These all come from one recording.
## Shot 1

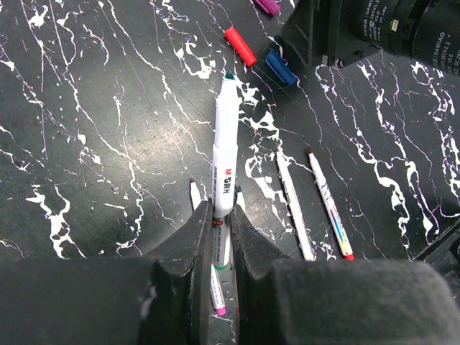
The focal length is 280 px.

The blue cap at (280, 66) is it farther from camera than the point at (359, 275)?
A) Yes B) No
A)
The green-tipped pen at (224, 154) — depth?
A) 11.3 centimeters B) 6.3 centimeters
A)
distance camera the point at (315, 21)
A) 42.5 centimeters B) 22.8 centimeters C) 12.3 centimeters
B)
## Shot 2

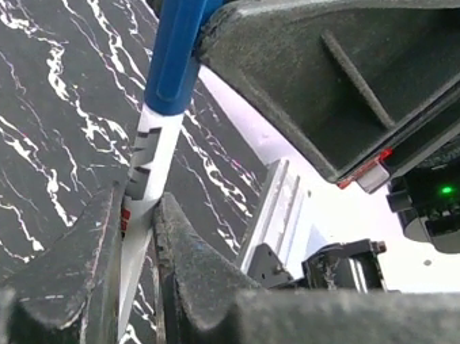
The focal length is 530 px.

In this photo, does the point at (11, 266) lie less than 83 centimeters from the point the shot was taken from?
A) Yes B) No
A)
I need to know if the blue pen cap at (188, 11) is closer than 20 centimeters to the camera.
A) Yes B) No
A)
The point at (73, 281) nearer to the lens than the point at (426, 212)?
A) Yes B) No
A)
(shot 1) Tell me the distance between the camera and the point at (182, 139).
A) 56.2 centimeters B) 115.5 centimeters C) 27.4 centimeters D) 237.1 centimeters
C)
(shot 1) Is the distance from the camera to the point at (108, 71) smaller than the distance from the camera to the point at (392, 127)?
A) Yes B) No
A)
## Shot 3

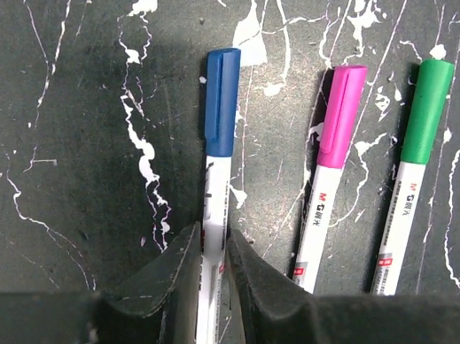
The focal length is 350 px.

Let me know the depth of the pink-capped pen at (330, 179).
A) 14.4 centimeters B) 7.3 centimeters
A)
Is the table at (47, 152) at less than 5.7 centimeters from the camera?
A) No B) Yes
A)
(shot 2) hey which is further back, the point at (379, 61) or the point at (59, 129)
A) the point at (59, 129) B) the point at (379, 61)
A)
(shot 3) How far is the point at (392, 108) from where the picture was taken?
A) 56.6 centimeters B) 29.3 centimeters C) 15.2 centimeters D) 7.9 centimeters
C)
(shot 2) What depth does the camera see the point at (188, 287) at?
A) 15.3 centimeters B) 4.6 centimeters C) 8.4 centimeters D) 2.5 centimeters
C)
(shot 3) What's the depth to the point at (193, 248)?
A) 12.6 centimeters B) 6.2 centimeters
A)
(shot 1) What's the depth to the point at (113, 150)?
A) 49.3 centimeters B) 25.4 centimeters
B)
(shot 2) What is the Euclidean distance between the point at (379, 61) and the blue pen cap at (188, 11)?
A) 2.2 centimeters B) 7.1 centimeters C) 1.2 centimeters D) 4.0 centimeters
B)
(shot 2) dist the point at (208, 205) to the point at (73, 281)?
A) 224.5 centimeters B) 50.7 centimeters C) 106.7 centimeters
B)
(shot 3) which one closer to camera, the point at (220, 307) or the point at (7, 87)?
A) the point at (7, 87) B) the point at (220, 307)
A)
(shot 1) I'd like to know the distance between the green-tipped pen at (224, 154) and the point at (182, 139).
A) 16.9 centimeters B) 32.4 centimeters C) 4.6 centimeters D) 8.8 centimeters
A)
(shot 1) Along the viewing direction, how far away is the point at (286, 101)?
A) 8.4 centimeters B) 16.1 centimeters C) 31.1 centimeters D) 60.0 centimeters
C)
